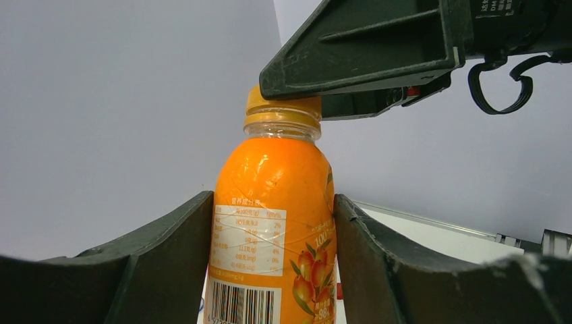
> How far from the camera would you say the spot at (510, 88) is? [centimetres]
approx. 63.0 centimetres
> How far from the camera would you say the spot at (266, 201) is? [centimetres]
approx. 11.5 centimetres
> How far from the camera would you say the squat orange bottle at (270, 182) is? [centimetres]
approx. 11.8 centimetres
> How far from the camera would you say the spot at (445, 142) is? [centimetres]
approx. 76.9 centimetres
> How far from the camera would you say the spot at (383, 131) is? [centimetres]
approx. 87.5 centimetres
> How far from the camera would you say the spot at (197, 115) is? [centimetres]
approx. 76.4 centimetres
